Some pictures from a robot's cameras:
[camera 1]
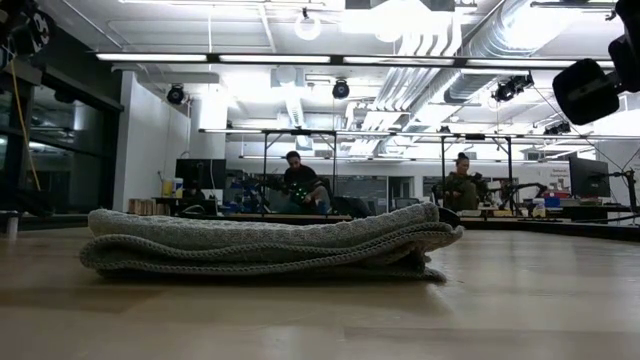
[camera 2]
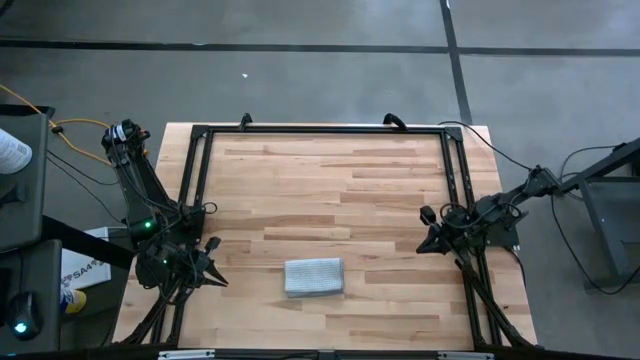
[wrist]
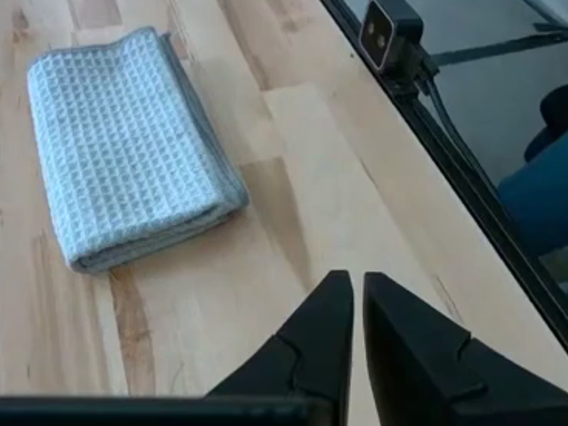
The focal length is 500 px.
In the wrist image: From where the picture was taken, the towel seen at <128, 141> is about 32.4 cm away.
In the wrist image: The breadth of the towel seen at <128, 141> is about 11.1 cm.
